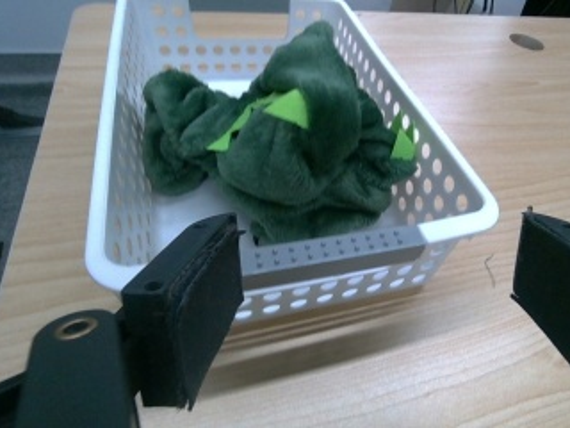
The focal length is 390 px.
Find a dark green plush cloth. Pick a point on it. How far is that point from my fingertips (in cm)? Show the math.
Where the fingertips would meet: at (371, 239), depth ≈ 11.4 cm
Dark green plush cloth: at (309, 179), depth ≈ 17.5 cm
Ahead = object depth - fingertip depth = 17.5 - 11.4 = 6.1 cm
Right of the fingertips ≈ -2.3 cm
Down from the fingertips ≈ -2.3 cm
Distance = √(ahead² + right² + down²) = √(6.1² + (-2.3)² + (-2.3)²) = 6.9 cm
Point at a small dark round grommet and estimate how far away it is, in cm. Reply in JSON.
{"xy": [522, 40], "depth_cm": 52.8}
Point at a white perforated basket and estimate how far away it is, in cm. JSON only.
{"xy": [326, 271], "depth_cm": 15.5}
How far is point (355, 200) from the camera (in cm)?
22.2
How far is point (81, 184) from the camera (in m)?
0.248
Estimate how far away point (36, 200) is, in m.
0.234
